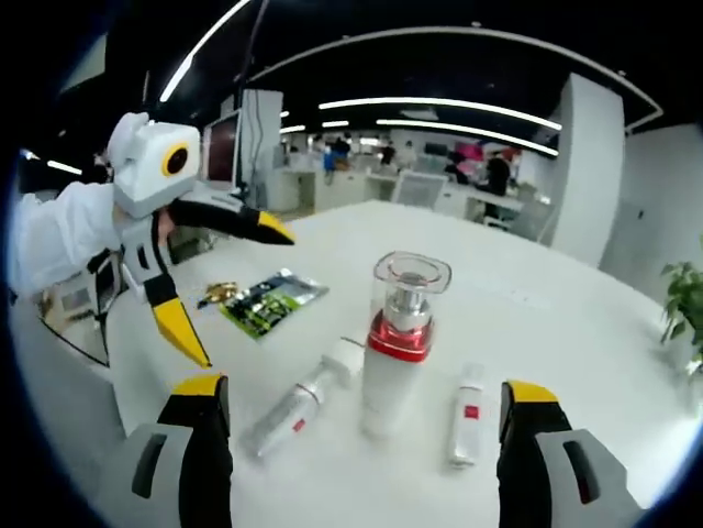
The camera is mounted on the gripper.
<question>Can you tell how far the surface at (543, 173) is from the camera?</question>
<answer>around 328.9cm</answer>
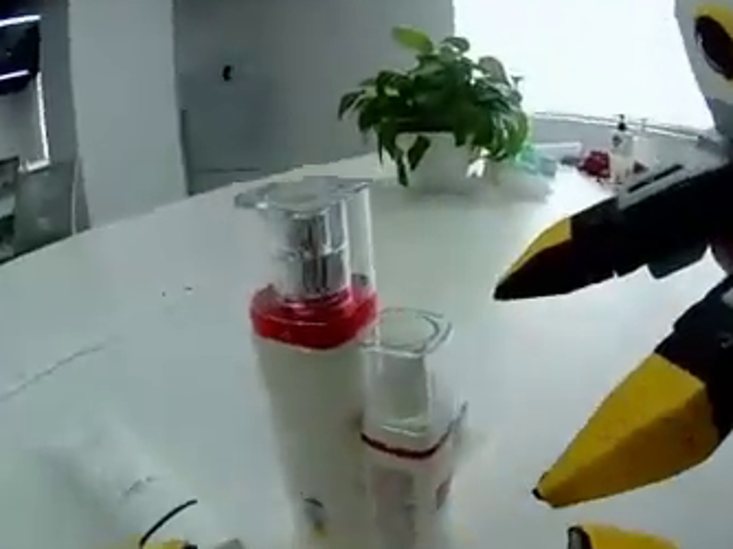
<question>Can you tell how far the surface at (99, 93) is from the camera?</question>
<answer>around 224.6cm</answer>
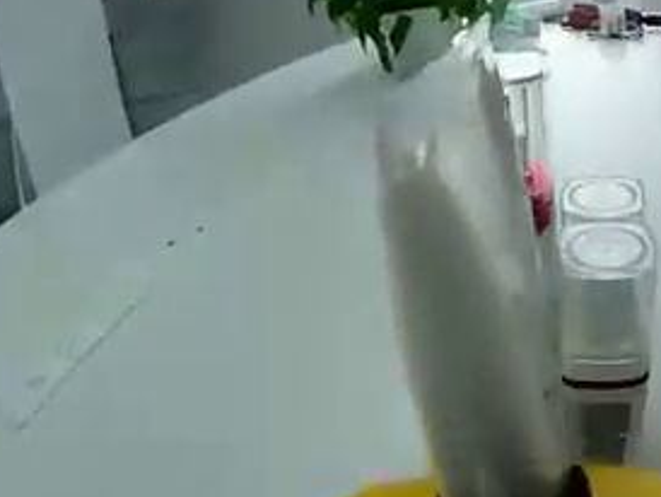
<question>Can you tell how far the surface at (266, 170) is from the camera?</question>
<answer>around 61.7cm</answer>
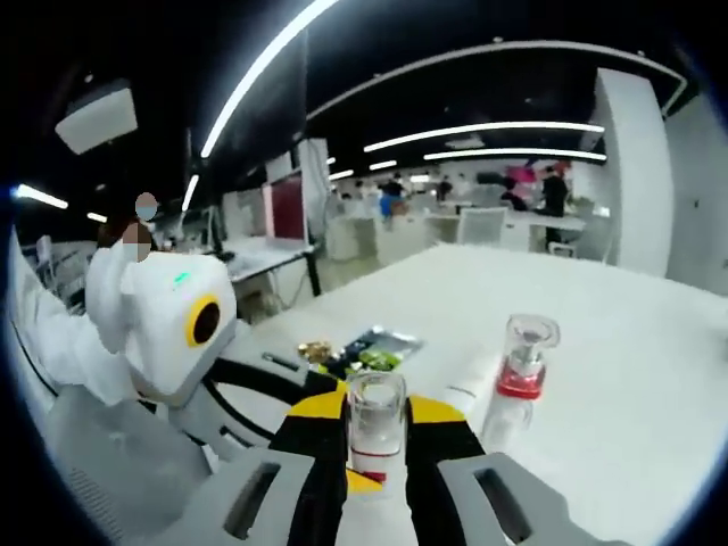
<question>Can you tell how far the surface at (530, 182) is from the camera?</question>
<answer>around 344.2cm</answer>
